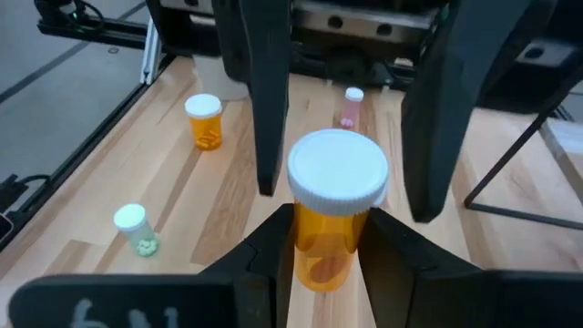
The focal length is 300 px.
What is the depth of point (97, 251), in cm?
30.4
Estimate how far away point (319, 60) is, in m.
0.581
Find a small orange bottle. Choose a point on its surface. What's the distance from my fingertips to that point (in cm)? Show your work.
Where the fingertips would meet: at (323, 216), depth ≈ 10.9 cm
Small orange bottle: at (203, 106), depth ≈ 37.8 cm
Ahead = object depth − fingertip depth = 37.8 − 10.9 = 26.9 cm
Right of the fingertips ≈ -12.8 cm
Down from the fingertips ≈ -9.5 cm
Distance = √(ahead² + right² + down²) = √(26.9² + (-12.8)² + (-9.5)²) = 31.3 cm
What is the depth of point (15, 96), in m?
1.664
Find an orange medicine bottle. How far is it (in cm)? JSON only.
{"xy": [337, 159], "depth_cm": 8.1}
